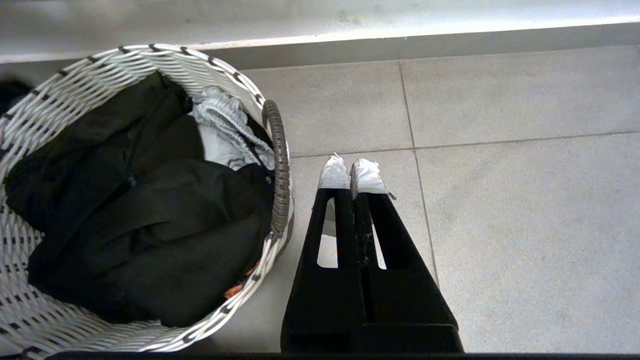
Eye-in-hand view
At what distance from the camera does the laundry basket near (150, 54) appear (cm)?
37.9 cm
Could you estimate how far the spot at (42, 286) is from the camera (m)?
0.319 m
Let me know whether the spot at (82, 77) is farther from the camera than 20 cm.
yes
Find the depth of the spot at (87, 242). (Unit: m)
0.328 m
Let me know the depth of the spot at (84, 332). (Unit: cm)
32.6 cm
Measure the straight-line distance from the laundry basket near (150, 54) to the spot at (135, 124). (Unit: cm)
8.4 cm
